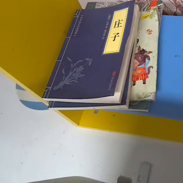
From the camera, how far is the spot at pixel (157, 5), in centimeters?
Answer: 38.9
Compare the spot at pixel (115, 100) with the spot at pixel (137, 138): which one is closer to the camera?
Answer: spot at pixel (115, 100)
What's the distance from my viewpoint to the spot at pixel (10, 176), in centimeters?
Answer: 52.7
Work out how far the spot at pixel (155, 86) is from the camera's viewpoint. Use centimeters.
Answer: 30.6
